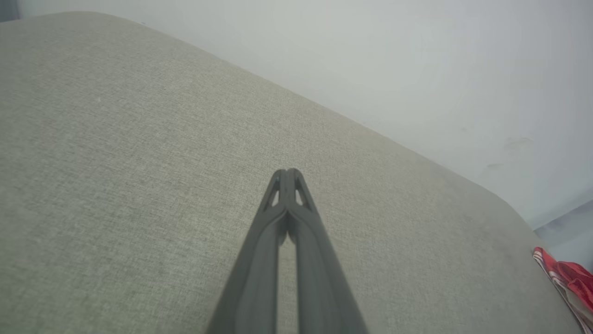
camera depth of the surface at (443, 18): 505 mm
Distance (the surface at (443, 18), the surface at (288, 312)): 645 mm
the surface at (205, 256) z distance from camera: 166 mm
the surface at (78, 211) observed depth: 148 mm
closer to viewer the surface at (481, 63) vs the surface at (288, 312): the surface at (288, 312)
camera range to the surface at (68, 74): 229 mm
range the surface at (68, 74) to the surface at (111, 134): 106 mm
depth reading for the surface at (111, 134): 198 mm
